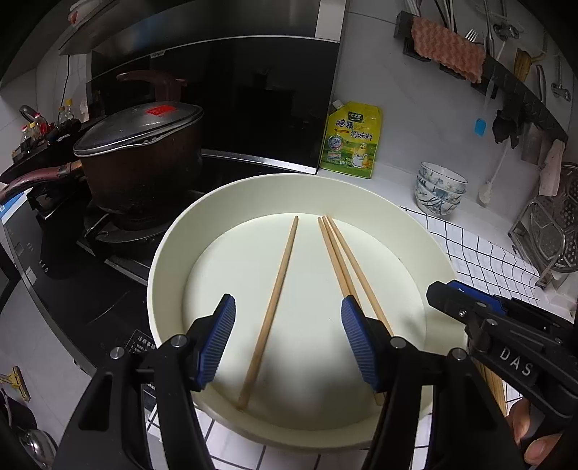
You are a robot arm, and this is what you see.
Find the distance between pixel (144, 199) and the camera.
about 219 millimetres
Is pixel (194, 163) in excess of 100 millimetres from the lens?
yes
Would you say pixel (284, 84) lies more than 200 millimetres from where the camera is?
yes
Of the two, pixel (100, 272) and pixel (285, 394), which one is farther back?
pixel (100, 272)
Say the depth of pixel (164, 278).
about 161 millimetres
